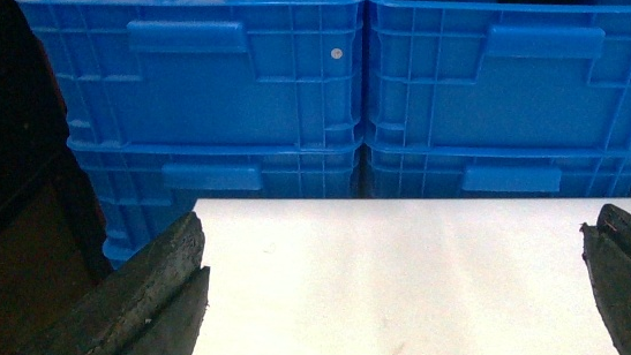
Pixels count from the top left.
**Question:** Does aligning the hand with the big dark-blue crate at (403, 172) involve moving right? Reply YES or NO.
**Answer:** YES

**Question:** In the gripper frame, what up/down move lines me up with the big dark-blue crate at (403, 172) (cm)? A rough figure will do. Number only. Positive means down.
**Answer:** 23

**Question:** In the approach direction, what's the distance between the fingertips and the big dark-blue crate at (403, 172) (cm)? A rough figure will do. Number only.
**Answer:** 33

